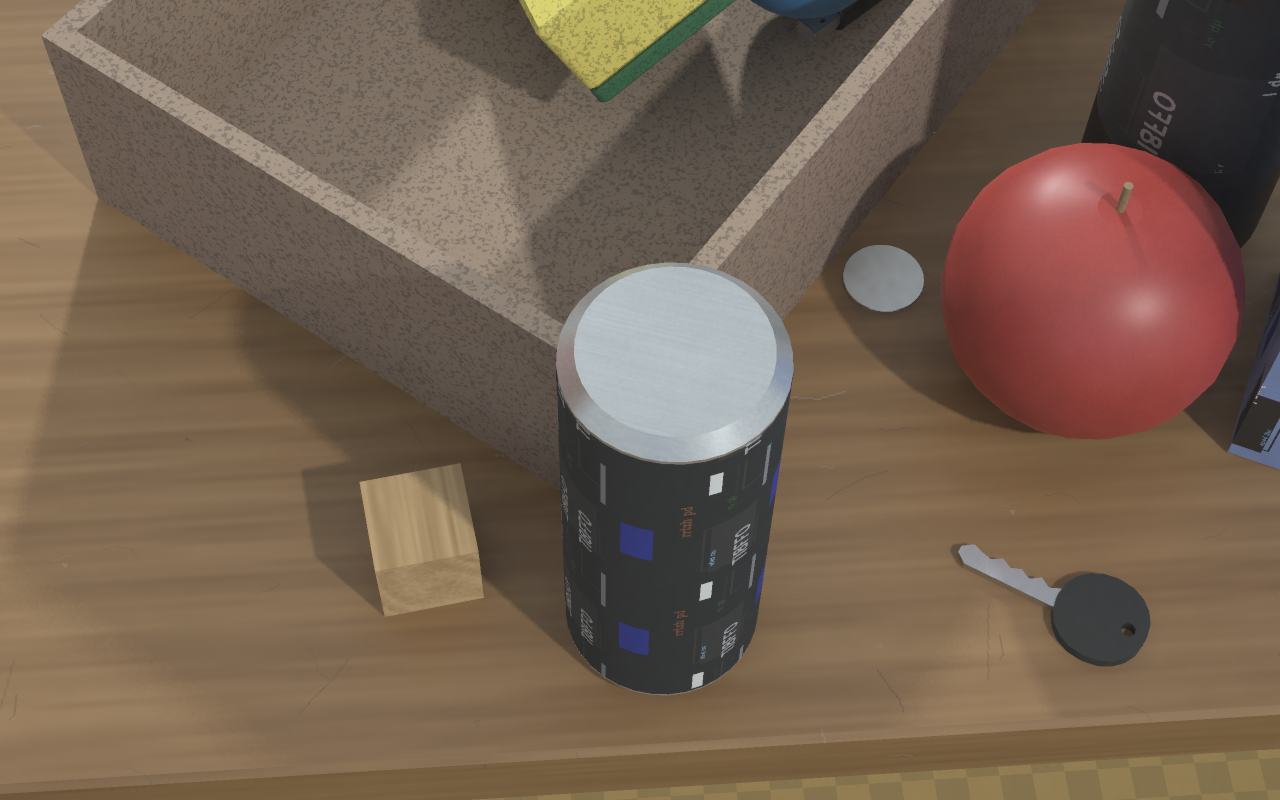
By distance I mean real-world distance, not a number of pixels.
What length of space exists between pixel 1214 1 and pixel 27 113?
36.9 centimetres

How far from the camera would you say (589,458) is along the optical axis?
45.0cm

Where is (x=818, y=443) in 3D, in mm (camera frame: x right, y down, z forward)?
(52, 13, 590)

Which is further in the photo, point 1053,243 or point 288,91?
point 288,91

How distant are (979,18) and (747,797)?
31.83 inches

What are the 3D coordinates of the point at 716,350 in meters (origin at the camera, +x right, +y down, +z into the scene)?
(0.017, -0.011, 0.447)

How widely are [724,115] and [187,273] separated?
0.581 feet

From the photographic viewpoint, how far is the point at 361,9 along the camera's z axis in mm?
672

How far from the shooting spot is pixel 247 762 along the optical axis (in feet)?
1.758

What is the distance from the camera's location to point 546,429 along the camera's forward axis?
556mm

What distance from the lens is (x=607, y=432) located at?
1.437 feet

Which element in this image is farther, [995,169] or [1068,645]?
[995,169]

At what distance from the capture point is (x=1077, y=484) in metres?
0.584

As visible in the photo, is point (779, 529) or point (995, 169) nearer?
point (779, 529)

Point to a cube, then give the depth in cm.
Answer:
[422, 539], 54.0 cm

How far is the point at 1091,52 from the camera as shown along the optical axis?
671 millimetres

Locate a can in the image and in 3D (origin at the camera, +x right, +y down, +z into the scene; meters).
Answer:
(668,471), at (0.006, 0.016, 0.440)

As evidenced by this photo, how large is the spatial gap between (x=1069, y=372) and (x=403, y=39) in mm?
256

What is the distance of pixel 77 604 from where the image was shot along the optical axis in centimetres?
55.9
